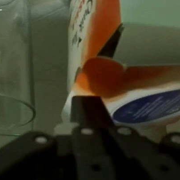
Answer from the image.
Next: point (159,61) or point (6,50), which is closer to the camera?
point (159,61)
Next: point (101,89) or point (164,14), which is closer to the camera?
point (164,14)
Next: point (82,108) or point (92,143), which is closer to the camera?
point (92,143)
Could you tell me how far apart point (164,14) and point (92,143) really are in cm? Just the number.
8.1
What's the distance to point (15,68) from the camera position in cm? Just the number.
24.7
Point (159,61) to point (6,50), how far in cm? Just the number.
12.2
